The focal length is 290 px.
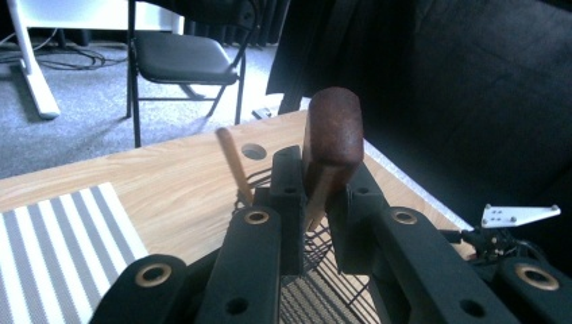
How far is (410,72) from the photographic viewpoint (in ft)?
4.360

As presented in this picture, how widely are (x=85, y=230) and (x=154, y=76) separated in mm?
806

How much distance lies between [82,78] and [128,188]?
1532 mm

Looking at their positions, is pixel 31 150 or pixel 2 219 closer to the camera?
pixel 2 219

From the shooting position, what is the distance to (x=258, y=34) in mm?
2531

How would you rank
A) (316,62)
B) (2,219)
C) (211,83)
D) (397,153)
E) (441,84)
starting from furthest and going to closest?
(316,62)
(397,153)
(441,84)
(211,83)
(2,219)

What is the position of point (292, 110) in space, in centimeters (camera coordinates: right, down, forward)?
(3.5, -30.6, 171.8)

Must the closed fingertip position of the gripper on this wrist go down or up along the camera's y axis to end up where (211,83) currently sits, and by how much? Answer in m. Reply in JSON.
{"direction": "up", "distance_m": 0.315}

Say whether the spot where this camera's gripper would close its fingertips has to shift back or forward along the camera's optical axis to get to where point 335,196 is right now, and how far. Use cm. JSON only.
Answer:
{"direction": "back", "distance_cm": 2.6}

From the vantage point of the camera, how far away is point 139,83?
1.684m

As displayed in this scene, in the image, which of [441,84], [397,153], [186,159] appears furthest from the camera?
[397,153]

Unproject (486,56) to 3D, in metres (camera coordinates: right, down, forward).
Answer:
(0.769, -0.408, 1.115)

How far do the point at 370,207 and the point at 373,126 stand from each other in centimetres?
152.3

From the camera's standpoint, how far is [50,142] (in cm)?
120.4

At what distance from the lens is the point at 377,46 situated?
141.5cm

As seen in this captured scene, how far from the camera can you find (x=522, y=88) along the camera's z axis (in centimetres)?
106.3

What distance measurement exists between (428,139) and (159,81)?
1.158m

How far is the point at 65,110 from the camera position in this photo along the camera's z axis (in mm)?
1369

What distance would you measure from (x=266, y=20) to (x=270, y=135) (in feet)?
7.162

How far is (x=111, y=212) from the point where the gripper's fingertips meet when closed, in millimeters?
368

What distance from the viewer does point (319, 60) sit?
157.8cm

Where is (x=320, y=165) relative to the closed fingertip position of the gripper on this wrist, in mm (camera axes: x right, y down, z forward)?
(-1, -7, -41)

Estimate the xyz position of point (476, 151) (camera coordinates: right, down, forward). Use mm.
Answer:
(794, -44, 1210)

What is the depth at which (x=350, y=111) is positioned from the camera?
0.242 feet

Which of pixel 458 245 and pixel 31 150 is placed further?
pixel 31 150

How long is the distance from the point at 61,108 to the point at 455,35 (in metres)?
1.768
